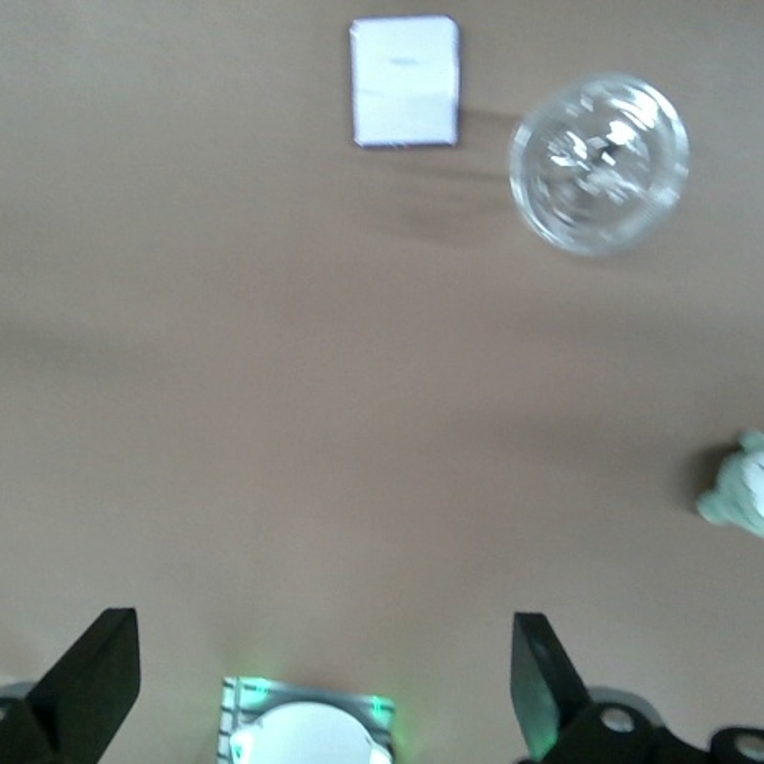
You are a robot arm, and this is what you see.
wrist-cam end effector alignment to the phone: 4 centimetres to the right; 26 centimetres up
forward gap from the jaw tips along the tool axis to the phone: 34 centimetres
